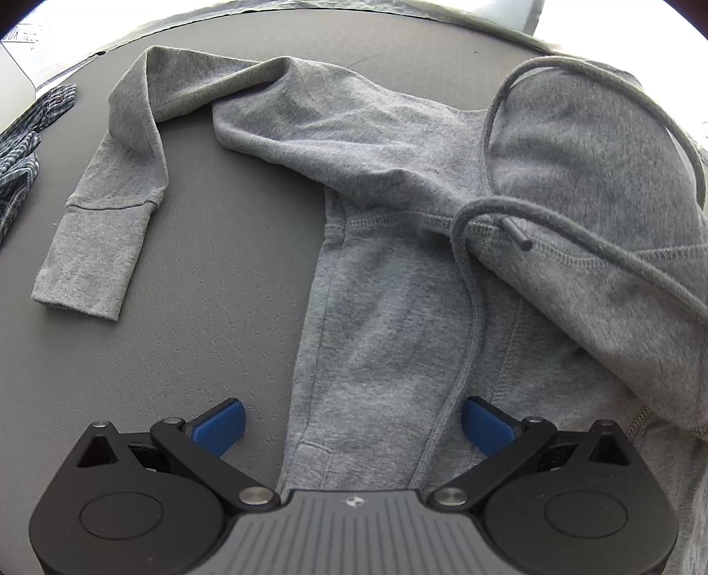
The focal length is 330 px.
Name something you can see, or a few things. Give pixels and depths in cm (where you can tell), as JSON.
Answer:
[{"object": "checked shirt", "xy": [19, 155]}, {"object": "grey hoodie", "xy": [390, 319], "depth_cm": 15.0}]

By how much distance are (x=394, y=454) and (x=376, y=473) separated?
1.2cm

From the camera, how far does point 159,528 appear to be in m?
0.045

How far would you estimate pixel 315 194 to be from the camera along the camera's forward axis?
189 mm

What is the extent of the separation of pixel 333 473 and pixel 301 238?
0.125 metres

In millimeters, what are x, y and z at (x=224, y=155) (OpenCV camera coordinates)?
(-92, -119, 200)

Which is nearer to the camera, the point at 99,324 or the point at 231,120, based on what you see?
the point at 99,324

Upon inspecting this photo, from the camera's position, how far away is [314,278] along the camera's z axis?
171 millimetres

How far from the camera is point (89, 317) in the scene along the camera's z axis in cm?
16.7

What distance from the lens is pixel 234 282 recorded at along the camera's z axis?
17.4 cm

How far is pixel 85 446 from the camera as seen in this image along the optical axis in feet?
0.215

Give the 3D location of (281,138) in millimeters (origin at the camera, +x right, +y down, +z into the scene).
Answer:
(-47, -120, 187)

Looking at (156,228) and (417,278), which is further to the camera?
(156,228)

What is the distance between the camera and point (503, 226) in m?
0.122

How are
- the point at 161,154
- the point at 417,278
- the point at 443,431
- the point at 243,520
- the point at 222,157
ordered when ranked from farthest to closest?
the point at 222,157, the point at 161,154, the point at 417,278, the point at 443,431, the point at 243,520

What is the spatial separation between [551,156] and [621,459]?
13.4 cm

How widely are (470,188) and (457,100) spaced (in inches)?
5.50

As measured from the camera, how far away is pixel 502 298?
140 mm
